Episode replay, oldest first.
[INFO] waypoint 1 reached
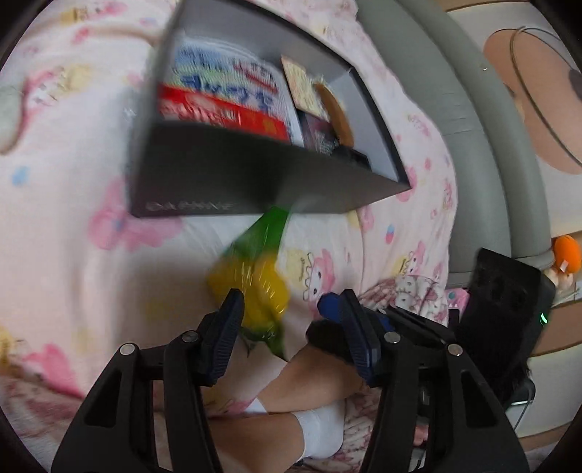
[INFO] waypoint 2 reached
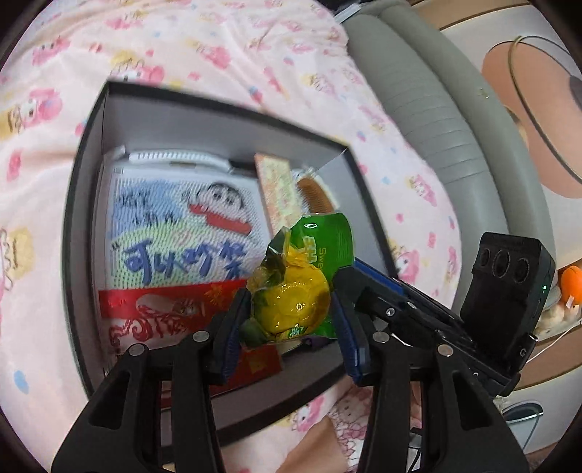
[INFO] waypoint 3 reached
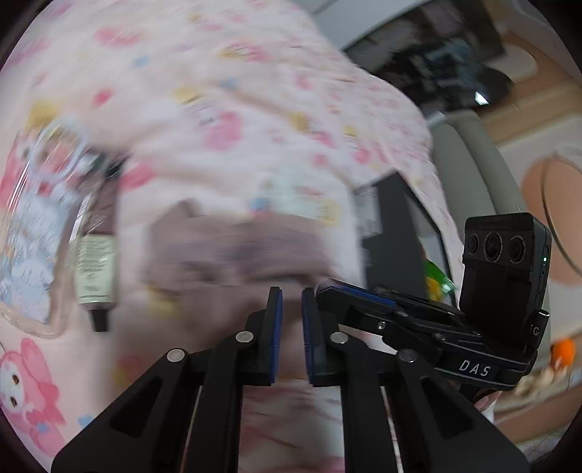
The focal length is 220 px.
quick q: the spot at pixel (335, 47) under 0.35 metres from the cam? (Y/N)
N.

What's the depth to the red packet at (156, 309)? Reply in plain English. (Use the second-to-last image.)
The red packet at (156, 309) lies at roughly 0.133 metres from the camera.

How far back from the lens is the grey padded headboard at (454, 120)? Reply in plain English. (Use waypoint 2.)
The grey padded headboard at (454, 120) sits 0.552 metres from the camera.

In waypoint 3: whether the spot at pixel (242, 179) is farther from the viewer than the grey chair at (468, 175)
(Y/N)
N.

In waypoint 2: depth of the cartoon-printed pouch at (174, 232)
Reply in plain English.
Relative to the camera, the cartoon-printed pouch at (174, 232) sits at a depth of 0.166 metres.

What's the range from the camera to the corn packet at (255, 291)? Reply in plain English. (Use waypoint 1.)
From the lens, the corn packet at (255, 291) is about 0.151 metres away.

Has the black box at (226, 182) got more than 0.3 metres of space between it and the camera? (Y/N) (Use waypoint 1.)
N.

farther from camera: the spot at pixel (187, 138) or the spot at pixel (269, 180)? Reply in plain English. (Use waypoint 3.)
Ranking the spot at pixel (187, 138) and the spot at pixel (269, 180) by depth, the farther comes out as the spot at pixel (269, 180).

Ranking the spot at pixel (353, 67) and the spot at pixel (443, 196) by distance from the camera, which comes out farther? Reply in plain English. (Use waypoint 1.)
Seen from the camera, of the spot at pixel (353, 67) and the spot at pixel (443, 196) the further one is the spot at pixel (443, 196).

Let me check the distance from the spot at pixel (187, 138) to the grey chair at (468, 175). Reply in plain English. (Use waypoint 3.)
The estimated distance from the grey chair at (468, 175) to the spot at pixel (187, 138) is 1.337 metres.

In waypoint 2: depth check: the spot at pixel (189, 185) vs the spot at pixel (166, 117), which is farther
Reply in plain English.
Between the spot at pixel (189, 185) and the spot at pixel (166, 117), the greater distance from the camera belongs to the spot at pixel (189, 185).

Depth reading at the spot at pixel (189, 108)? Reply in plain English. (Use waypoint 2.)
The range from the camera to the spot at pixel (189, 108) is 0.153 metres.

